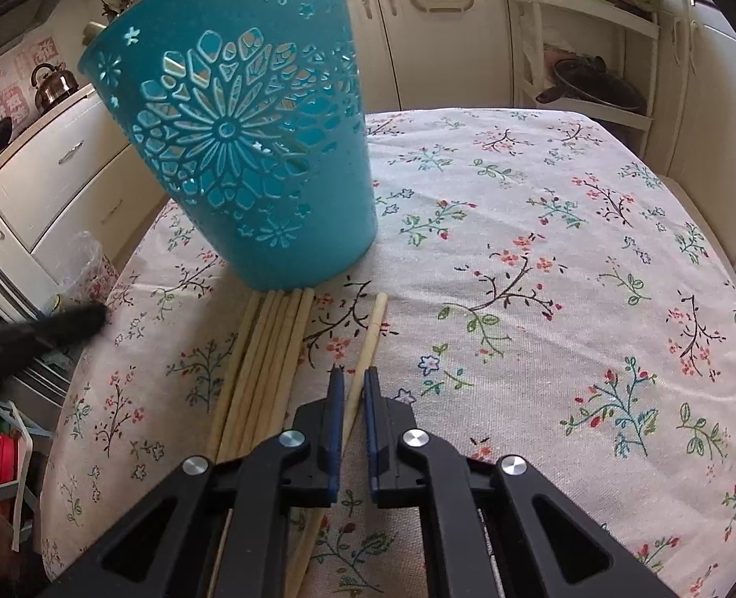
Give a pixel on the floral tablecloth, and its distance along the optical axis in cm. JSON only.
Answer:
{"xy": [534, 278], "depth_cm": 14.4}

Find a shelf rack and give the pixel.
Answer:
[587, 6]

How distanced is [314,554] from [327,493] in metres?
0.056

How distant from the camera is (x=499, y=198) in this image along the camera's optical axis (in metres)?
0.186

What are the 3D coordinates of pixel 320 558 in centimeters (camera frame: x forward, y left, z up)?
(8.6, 1.7, -9.7)

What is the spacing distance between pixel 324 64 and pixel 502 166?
16.7 cm

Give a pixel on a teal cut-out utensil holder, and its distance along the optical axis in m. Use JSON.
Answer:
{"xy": [240, 146], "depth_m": 0.097}

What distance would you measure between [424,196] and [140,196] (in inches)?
55.92

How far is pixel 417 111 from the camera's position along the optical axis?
0.292 meters

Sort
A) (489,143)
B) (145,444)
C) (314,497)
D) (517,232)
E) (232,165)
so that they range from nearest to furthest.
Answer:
(314,497) → (232,165) → (145,444) → (517,232) → (489,143)

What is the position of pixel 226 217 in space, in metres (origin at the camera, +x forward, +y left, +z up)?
(0.123, 0.062, 0.036)

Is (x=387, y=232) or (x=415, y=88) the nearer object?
(x=387, y=232)

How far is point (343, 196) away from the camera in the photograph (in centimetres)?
14.1

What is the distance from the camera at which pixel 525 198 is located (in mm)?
183

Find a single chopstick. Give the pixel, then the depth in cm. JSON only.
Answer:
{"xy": [369, 338], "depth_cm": 14.1}

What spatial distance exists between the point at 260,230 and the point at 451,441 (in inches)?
4.68

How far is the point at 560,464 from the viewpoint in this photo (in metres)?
0.089

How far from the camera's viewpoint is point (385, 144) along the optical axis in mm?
258

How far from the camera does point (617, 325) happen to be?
0.116 m

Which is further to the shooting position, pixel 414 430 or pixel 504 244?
pixel 504 244

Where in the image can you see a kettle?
(53,82)

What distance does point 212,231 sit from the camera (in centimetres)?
13.4
